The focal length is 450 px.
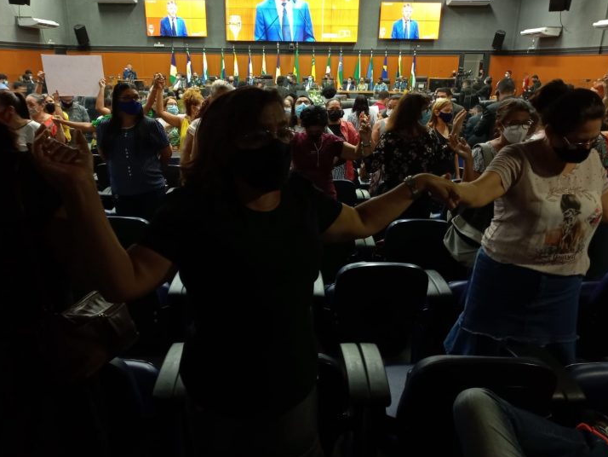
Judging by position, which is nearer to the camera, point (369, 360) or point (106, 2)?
point (369, 360)

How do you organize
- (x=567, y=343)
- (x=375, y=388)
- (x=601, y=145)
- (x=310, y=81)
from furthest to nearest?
(x=310, y=81)
(x=601, y=145)
(x=567, y=343)
(x=375, y=388)

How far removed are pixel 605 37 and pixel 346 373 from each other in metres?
15.6

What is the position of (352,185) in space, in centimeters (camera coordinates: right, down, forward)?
(43, -38, 402)

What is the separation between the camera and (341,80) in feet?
52.9

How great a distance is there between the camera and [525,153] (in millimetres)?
1724

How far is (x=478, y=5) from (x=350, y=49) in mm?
4862

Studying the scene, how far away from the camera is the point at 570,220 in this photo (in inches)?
67.7

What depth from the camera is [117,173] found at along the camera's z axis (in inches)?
132

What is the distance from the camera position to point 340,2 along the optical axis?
16.1 m

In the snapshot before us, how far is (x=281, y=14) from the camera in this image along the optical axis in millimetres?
16010

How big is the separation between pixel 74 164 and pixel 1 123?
0.36 metres

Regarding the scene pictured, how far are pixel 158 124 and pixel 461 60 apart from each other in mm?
16226

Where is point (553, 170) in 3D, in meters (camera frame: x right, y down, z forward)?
(0.93, -0.22, 1.72)

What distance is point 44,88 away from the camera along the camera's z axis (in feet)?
41.3

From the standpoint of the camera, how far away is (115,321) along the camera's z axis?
3.96 ft

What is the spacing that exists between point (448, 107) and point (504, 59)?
1596 cm

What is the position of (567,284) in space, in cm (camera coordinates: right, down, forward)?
(103, 22, 181)

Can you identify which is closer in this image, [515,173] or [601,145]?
[515,173]

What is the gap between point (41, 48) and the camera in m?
15.0

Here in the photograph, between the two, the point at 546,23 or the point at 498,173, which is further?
the point at 546,23

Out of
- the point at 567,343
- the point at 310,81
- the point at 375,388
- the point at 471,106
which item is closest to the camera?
the point at 375,388

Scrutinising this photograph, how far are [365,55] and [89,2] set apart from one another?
10.2 metres
